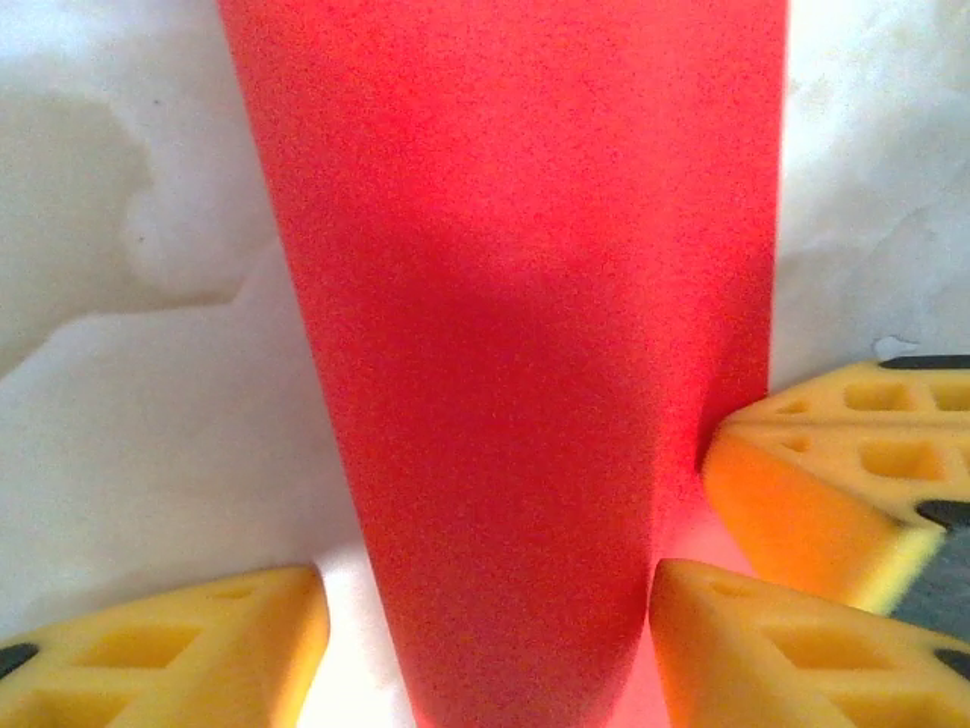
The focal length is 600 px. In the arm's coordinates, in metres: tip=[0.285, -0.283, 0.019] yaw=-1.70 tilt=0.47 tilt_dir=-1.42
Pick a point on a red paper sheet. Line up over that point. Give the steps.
Red paper sheet: at (523, 190)
Spot straight below the gripper: (462, 562)
Offset right in the picture ~ 0.008 m
Offset up in the picture ~ 0.060 m
Picture right, in the arm's axes = (cos(yaw), sin(yaw)) = (cos(-1.70), sin(-1.70)) = (-0.129, -0.992)
Picture up, in the arm's axes = (-sin(yaw), cos(yaw)) = (0.992, -0.129)
Move = offset right * picture right + offset up * picture up = 0.008 * (-0.129, -0.992) + 0.060 * (0.992, -0.129) = (0.058, -0.016) m
Goal = tip + move = (0.285, -0.283) + (0.058, -0.016) = (0.343, -0.299) m
Distance to move = sqrt(0.058**2 + (-0.016)**2) = 0.060 m
Lined up to begin with (within 0.02 m)? 0.060 >= 0.02, so no
